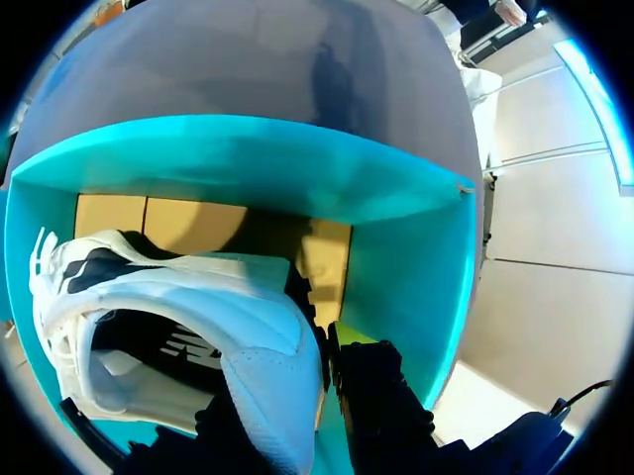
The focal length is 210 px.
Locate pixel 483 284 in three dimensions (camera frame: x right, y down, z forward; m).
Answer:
(1.144, 0.288, 1.064)

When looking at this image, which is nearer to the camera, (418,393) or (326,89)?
(418,393)

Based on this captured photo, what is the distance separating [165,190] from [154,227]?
6.2cm

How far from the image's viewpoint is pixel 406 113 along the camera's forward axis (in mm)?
222

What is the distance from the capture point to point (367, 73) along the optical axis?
210 mm

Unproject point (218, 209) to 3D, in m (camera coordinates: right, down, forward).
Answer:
(-0.090, -0.030, 0.177)

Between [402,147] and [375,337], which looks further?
[402,147]

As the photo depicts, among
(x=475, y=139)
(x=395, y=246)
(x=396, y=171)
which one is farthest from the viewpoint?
(x=475, y=139)

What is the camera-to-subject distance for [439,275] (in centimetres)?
8.4

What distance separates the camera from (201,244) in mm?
174

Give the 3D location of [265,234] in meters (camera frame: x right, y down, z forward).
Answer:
(-0.045, -0.007, 0.187)

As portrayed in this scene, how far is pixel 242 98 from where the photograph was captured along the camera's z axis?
0.181 meters

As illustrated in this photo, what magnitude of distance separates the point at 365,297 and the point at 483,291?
142.9 cm

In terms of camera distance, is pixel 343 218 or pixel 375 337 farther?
pixel 343 218

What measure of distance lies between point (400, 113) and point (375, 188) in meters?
0.213

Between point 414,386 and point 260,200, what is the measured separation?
0.154m

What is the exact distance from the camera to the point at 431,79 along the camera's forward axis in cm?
23.5

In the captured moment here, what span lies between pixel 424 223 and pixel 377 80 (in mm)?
241

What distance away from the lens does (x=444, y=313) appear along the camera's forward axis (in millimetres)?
76

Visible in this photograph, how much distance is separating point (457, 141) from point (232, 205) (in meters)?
0.326

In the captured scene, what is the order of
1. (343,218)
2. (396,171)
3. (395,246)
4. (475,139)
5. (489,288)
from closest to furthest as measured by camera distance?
1. (396,171)
2. (395,246)
3. (343,218)
4. (475,139)
5. (489,288)

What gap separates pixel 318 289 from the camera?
19.8 cm

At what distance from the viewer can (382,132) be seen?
0.702ft
